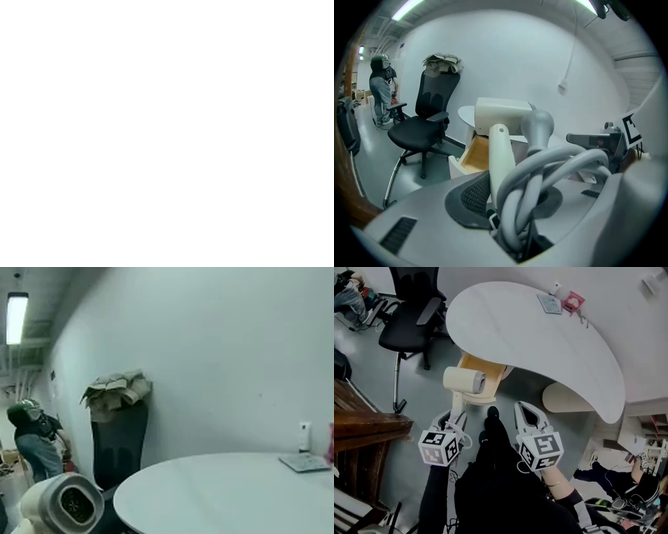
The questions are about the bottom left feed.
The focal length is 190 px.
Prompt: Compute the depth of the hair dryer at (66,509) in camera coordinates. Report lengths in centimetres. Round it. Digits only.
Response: 15

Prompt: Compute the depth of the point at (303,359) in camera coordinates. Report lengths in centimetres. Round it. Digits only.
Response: 62

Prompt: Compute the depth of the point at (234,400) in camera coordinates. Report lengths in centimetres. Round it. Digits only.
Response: 81

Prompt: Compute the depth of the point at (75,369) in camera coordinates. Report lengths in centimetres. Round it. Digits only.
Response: 214

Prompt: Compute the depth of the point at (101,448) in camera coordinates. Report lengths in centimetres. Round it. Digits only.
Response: 121

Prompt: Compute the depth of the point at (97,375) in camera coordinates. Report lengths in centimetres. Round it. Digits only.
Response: 173

